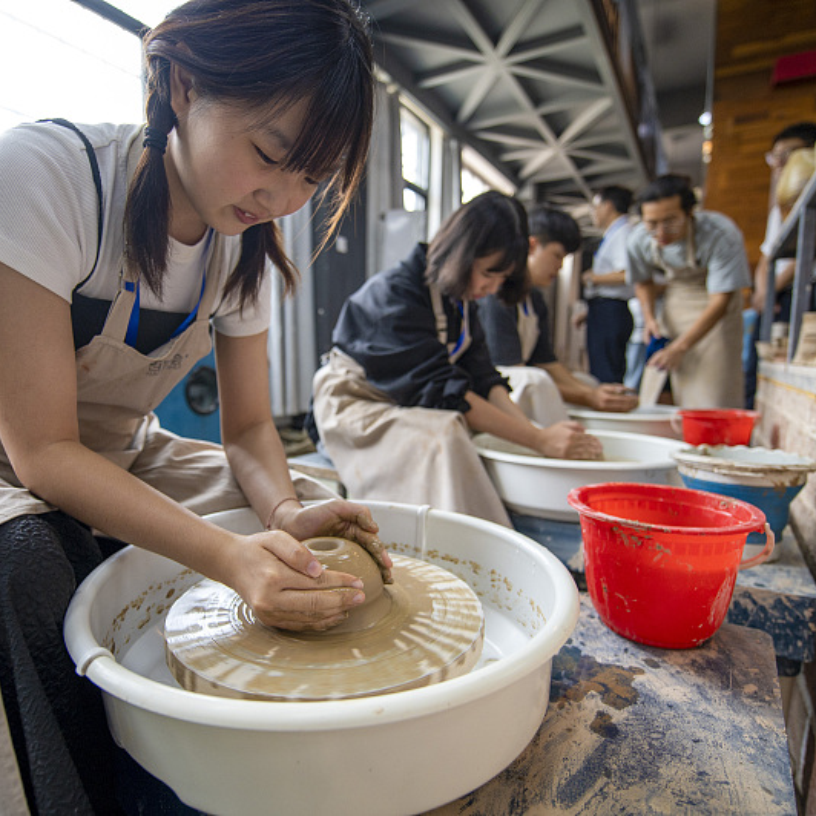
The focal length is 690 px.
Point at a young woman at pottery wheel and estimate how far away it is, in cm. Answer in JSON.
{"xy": [433, 370], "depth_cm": 172.5}
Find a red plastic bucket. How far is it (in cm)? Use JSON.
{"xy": [663, 559], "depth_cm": 89.2}
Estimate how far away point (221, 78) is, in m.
0.842
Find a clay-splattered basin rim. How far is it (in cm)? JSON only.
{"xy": [327, 709], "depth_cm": 58.7}
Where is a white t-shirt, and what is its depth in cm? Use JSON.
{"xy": [63, 221], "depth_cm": 86.9}
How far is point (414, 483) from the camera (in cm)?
160.7
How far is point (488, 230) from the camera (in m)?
1.702
